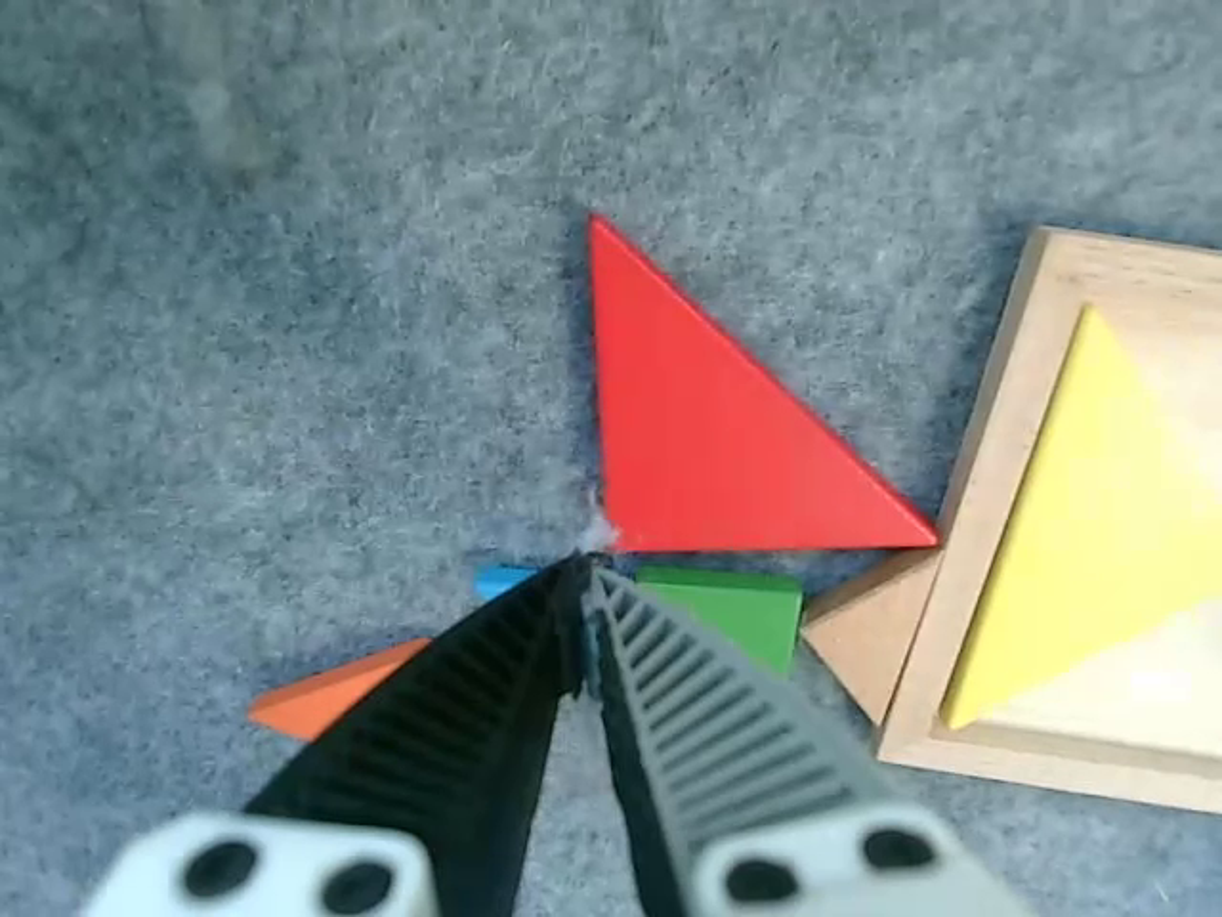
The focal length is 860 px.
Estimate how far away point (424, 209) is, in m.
0.161
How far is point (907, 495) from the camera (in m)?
0.177
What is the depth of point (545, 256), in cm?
16.3
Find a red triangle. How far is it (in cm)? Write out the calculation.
Pixel: (697, 440)
Opposite edges: (616, 538), (770, 373)
Apparent span = √((770 − 616)² + (538 − 373)²) = 226 px
Physical span ≈ 4.5 cm
Depth = focal length × physical span ÷ apparent span = 860 × 4.5 ÷ 226 = 17.1 cm
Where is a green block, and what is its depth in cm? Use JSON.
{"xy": [734, 606], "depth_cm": 18.0}
